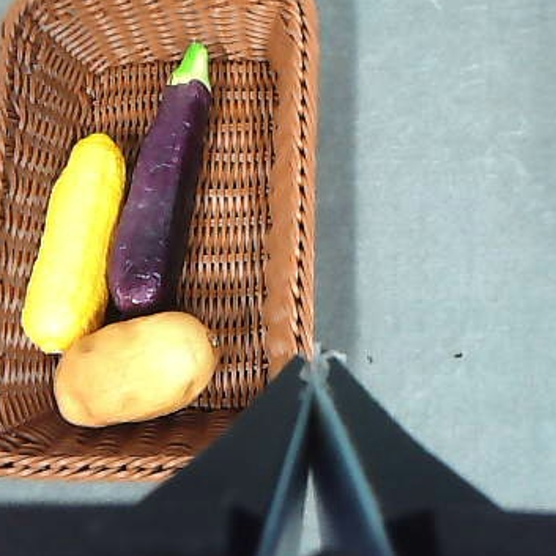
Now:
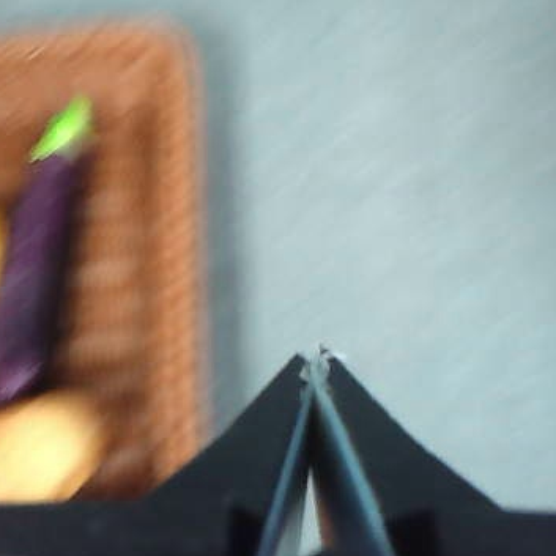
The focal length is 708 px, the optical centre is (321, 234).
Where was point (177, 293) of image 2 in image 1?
[289, 226]
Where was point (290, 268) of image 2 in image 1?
[393, 215]
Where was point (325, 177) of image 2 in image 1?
[433, 130]
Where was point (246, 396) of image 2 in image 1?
[343, 330]
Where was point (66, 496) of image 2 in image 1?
[182, 399]
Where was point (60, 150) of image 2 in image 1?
[191, 85]
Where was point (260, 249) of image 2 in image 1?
[366, 194]
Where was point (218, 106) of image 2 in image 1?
[334, 55]
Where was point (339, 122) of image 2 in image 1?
[451, 77]
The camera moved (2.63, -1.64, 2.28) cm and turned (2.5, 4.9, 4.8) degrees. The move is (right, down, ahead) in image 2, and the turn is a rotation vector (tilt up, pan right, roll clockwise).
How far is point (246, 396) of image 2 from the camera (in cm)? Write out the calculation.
Same point in image 1: (343, 330)
Lens distortion: small
Without the rotation = (343, 330) rotated by (-2.5, -4.9, -4.8) degrees = (292, 362)
Disparity in x = 292 - 246 = 46 px
Pixels from centre = 292 - 321 = -29 px
Depth = (focal length * move right - pixels from centre * move ahead) / disparity = (708 * 2.63 - (-29) * 2.28) / 46 = (1862.04 - (-66.12)) / 46 = 1928.16 / 46 = 41.9 cm
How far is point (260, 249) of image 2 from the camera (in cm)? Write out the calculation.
Same point in image 1: (366, 194)
Lens distortion: small
Without the rotation = (366, 194) rotated by (-2.5, -4.9, -4.8) degrees = (303, 224)
Disparity in x = 303 - 260 = 43 px
Pixels from centre = 303 - 321 = -18 px
Depth = (focal length * move right - pixels from centre * move ahead) / disparity = (708 * 2.63 - (-18) * 2.28) / 43 = (1862.04 - (-41.04)) / 43 = 1903.08 / 43 = 44.3 cm
